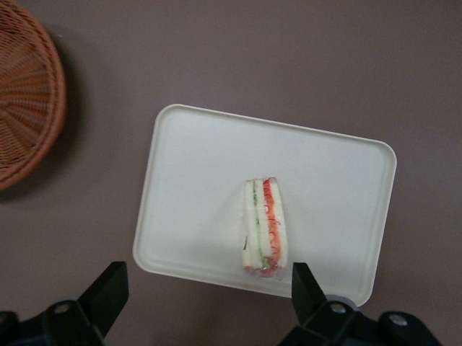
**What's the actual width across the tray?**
267 millimetres

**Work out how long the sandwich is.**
144 millimetres

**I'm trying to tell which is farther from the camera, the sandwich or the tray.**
the tray

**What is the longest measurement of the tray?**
382 millimetres

